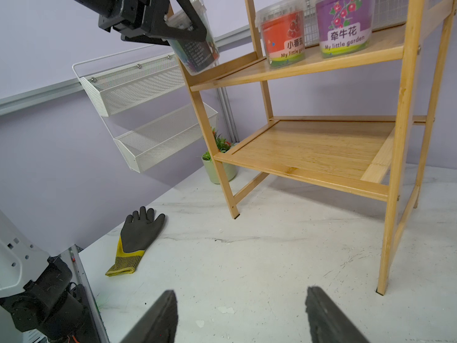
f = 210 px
the red-labelled seed container at <279, 19> range from camera: 264 mm.
the bottom tier at <337, 155> depth along approach from fingertips: 264 mm.
left or right from the jaws to the bottom tier at <337, 155>: Right.
in-plane offset from the gripper's centerline to the red-labelled seed container at <279, 19>: 47 mm right, 141 mm up.
